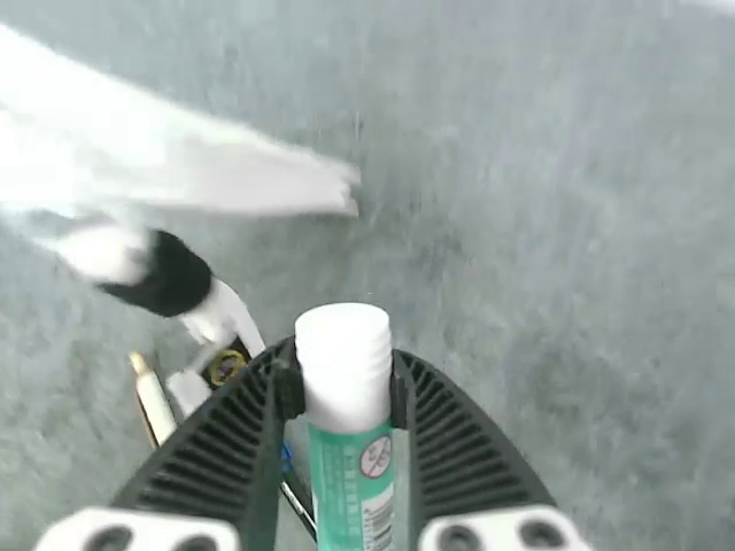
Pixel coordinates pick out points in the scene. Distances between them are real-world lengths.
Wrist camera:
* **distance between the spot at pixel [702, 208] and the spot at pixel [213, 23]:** 36.0 cm
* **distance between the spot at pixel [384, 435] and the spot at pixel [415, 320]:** 16.0 cm
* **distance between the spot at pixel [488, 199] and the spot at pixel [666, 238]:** 10.6 cm
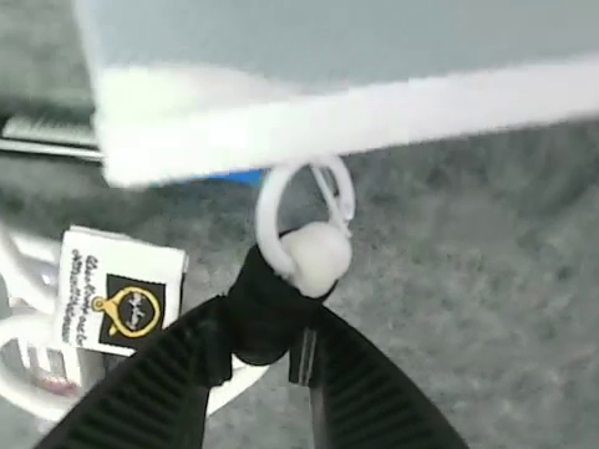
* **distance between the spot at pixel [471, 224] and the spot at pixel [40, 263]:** 11.3 cm
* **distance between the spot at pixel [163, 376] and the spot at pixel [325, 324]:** 3.5 cm
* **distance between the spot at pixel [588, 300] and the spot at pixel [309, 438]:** 9.2 cm
